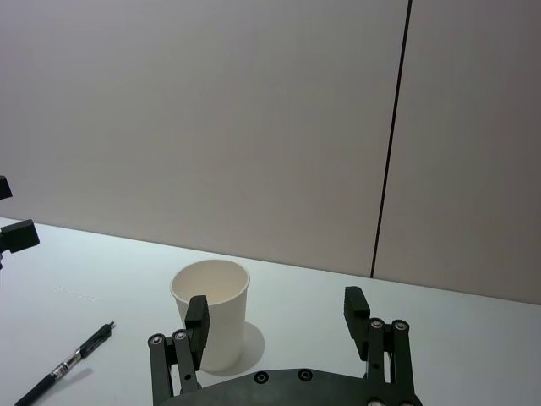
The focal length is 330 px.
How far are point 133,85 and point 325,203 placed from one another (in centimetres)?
36.7

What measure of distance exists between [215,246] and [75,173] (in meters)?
0.317

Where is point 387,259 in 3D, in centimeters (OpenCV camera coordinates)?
(19.2, 9.1, 53.8)

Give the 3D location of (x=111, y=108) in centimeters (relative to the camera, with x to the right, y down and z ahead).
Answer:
(-27.3, -16.4, 57.2)

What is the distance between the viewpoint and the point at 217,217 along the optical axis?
60.2cm

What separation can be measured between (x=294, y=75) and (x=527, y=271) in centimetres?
44.2

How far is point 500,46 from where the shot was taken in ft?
1.260

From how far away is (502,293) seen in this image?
0.505 meters

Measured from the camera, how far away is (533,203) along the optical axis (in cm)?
44.2

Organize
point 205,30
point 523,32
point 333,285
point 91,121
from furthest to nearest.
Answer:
point 91,121
point 333,285
point 205,30
point 523,32

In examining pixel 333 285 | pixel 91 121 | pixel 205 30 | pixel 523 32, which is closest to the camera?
pixel 523 32

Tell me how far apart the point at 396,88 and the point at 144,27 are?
0.380 metres

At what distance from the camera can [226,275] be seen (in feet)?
1.323

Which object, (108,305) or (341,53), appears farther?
(108,305)

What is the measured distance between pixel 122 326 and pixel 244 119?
13.73 inches

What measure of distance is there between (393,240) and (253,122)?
286mm

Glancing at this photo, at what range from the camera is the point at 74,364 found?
40.4 cm

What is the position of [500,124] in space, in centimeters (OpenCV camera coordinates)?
(29.3, -9.9, 41.6)

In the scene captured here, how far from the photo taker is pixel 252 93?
49.2cm

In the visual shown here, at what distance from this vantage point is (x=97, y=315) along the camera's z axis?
1.579ft

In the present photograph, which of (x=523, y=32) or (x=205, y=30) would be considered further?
(x=205, y=30)

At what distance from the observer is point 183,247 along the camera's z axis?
2.127 feet

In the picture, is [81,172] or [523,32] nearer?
[523,32]
